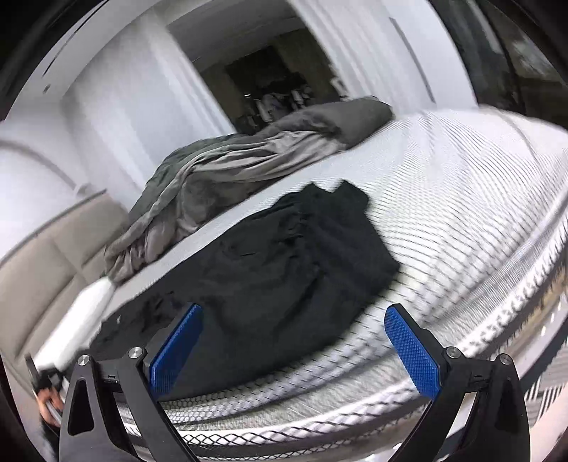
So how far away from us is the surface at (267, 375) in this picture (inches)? 6.1 inches.
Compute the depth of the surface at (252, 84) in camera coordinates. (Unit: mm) 2547 millimetres.
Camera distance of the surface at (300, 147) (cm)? 71.6 centimetres.
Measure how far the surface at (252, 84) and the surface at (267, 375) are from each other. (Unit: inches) 136.8 inches.
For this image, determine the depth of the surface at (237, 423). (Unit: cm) 15.0 centimetres.
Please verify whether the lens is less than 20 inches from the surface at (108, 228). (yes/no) No.
